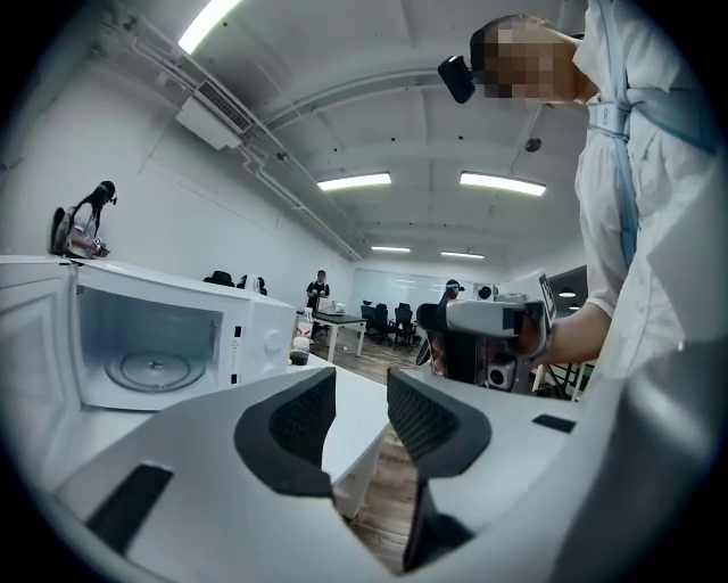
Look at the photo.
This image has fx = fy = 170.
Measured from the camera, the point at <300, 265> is 3.89 m away.
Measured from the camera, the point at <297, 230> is 3.59 m away.
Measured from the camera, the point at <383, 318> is 4.63 m away.
